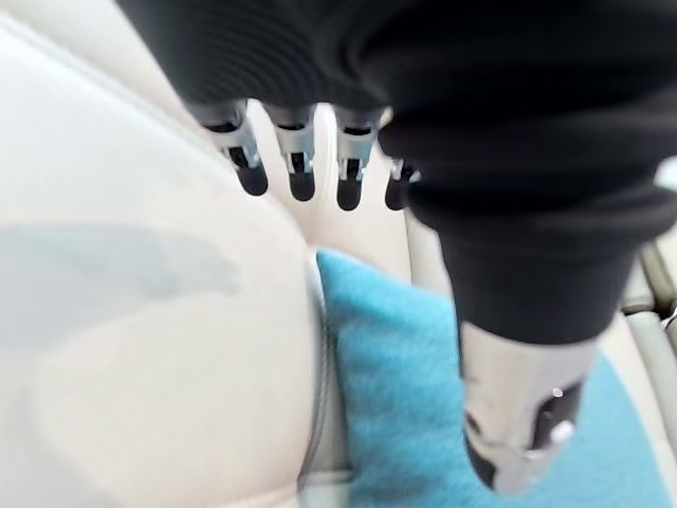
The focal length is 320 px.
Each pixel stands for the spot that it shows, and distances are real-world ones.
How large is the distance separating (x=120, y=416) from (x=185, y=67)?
11.3 cm

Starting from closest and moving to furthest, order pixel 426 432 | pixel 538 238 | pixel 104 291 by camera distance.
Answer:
1. pixel 538 238
2. pixel 104 291
3. pixel 426 432

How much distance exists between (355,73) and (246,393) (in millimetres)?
156

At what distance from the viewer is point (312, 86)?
0.066 m

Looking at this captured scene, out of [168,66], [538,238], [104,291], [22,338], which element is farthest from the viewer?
[104,291]

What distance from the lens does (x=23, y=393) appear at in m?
0.092

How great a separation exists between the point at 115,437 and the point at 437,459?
16.0 cm

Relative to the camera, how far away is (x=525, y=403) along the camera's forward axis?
7.2 cm

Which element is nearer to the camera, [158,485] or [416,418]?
[158,485]

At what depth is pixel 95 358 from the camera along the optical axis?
109 millimetres

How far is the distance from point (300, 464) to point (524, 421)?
15.7 centimetres

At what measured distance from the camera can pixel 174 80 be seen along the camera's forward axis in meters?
0.075

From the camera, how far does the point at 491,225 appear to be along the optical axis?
0.053 metres

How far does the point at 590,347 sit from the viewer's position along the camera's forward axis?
0.061 metres

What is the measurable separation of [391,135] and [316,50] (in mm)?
19

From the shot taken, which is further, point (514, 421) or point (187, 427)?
point (187, 427)

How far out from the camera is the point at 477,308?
0.064m

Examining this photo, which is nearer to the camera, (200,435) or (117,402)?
(117,402)

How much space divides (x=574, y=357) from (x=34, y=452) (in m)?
0.142

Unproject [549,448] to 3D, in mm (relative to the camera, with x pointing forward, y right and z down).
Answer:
(80, 52, 46)

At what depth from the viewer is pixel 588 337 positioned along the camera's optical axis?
0.191 ft

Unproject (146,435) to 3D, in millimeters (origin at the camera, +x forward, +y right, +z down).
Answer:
(117, -72, 62)

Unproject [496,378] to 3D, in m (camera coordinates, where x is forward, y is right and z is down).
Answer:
(0.071, 0.034, 0.025)
